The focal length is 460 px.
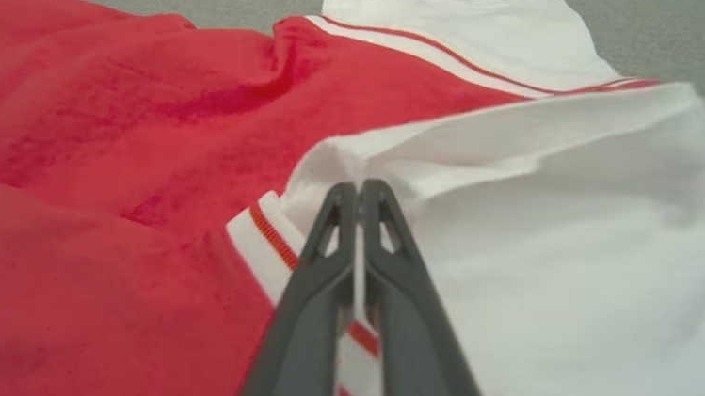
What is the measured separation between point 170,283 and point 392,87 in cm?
11.4

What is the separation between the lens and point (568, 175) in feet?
0.452

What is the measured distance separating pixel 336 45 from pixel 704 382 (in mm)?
176

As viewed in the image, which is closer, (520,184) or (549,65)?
(520,184)

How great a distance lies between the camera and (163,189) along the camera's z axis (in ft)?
0.552

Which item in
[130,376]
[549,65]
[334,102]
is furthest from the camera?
[549,65]

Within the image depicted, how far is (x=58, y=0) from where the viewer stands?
0.265 m

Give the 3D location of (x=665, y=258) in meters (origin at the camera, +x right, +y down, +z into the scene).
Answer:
(0.092, 0.017, 0.138)

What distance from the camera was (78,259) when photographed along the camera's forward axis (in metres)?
0.140

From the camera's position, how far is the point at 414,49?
0.690 ft

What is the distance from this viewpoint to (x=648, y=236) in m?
0.140

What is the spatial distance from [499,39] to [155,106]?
168 millimetres

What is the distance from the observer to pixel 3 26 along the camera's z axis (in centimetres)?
25.0

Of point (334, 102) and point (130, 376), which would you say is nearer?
point (130, 376)

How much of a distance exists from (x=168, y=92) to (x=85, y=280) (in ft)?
0.310

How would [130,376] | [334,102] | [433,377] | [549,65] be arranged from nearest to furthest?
[433,377] → [130,376] → [334,102] → [549,65]

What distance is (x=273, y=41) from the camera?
0.220m

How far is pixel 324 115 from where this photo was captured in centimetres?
18.5

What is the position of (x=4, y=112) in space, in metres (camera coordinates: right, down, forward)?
(-0.149, -0.036, 0.190)

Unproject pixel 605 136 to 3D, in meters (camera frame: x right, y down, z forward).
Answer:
(0.073, -0.018, 0.134)

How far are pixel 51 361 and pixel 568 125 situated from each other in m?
0.159

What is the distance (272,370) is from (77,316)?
3.79 inches
